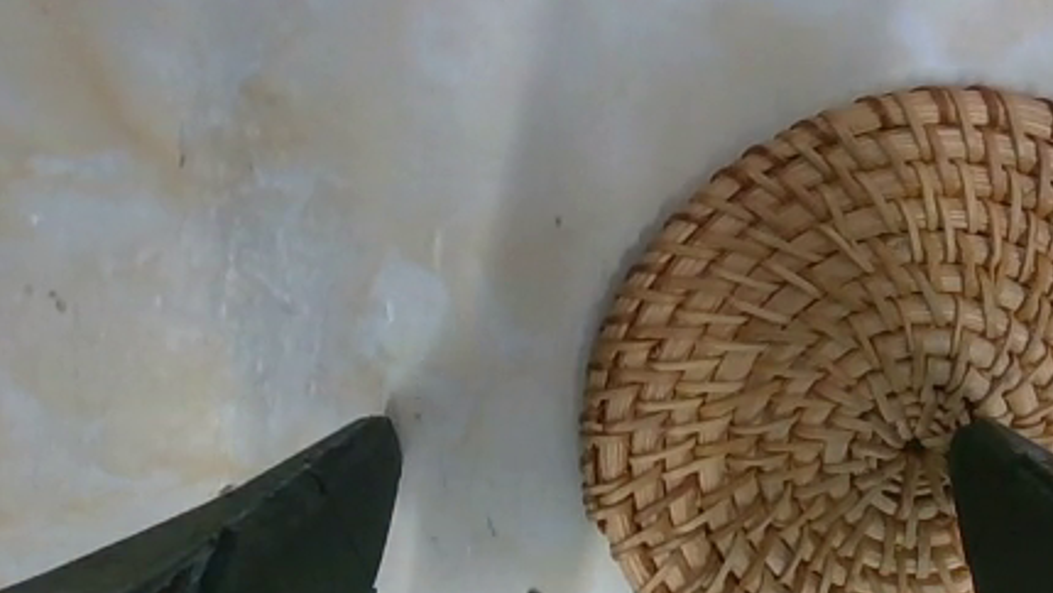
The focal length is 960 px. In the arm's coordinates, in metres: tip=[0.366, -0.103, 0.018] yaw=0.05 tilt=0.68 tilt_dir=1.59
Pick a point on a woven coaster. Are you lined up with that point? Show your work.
Woven coaster: at (936, 258)
Where the gripper would land, going straight down: (675, 445)
Offset right in the image ≈ 0.040 m
Offset up in the image ≈ 0.029 m
Image right, in the arm's axes = (cos(yaw), sin(yaw)) = (cos(0.05), sin(0.05)) = (0.999, 0.050)
Image up, in the arm's axes = (-sin(yaw), cos(yaw)) = (-0.050, 0.999)
Move = offset right × image right + offset up × image up = 0.040 × (0.999, 0.050) + 0.029 × (-0.050, 0.999) = (0.039, 0.031) m
Goal = tip + move = (0.366, -0.103) + (0.039, 0.031) = (0.405, -0.072) m
Distance to move = √(0.039² + 0.031²) = 0.050 m
Lined up (within 0.02 m)? 0.050 ≥ 0.02, so no
